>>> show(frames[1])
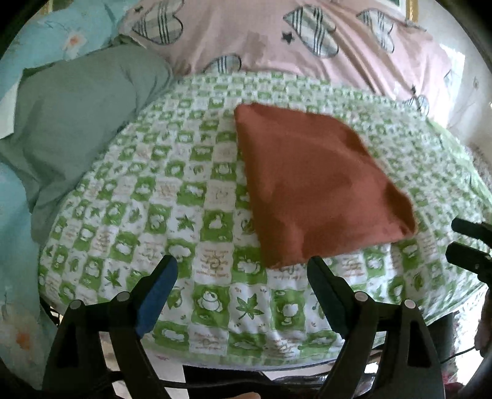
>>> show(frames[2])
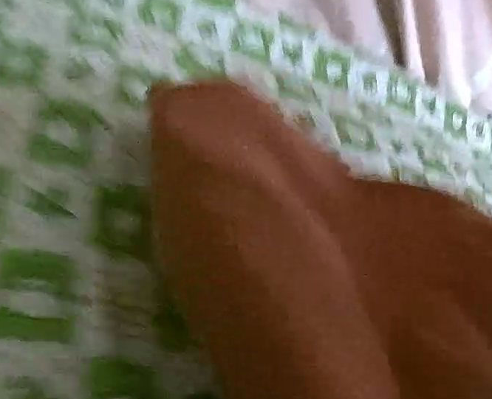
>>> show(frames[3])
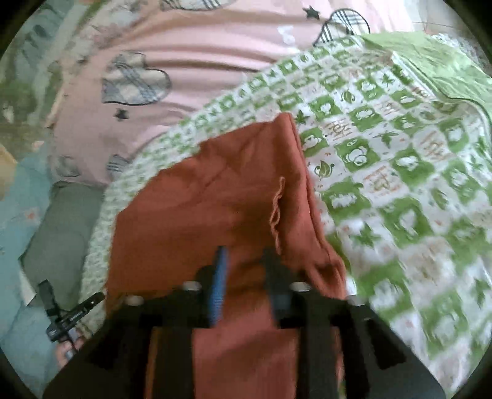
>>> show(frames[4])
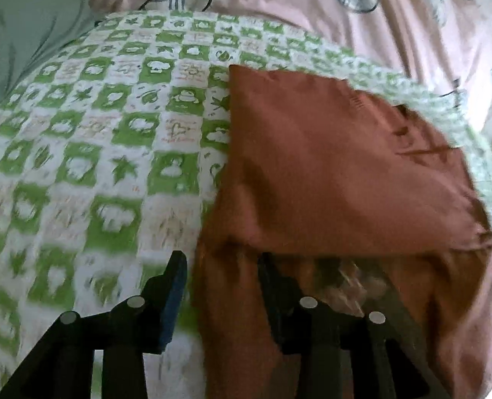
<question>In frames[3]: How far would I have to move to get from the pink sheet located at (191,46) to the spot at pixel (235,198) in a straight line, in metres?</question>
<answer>0.383 m</answer>
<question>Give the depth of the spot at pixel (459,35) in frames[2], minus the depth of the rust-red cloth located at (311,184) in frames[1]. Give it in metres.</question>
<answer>0.237 m</answer>
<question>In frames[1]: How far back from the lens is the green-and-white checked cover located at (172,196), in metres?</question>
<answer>0.250 m</answer>
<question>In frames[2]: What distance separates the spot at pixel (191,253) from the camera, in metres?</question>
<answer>0.135 m</answer>
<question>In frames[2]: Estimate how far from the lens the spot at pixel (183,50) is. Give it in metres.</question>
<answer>0.326 m</answer>
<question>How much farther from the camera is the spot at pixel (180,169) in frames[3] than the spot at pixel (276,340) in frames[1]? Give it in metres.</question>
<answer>0.188 m</answer>
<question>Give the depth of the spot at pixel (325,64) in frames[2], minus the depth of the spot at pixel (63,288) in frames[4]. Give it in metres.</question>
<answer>0.297 m</answer>
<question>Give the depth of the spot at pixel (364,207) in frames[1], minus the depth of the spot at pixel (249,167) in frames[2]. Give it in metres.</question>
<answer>0.038 m</answer>
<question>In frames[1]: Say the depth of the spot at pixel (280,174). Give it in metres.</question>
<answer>0.228 m</answer>
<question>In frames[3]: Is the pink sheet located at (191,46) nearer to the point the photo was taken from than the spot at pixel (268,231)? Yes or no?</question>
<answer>No</answer>
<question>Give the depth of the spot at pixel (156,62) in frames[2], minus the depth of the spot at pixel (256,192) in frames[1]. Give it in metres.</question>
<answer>0.082 m</answer>
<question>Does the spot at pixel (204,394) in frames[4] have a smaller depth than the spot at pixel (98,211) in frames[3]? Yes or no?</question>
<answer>Yes</answer>
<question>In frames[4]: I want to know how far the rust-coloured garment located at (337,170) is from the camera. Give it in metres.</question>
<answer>0.179 m</answer>
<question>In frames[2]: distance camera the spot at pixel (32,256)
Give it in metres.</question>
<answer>0.180 m</answer>
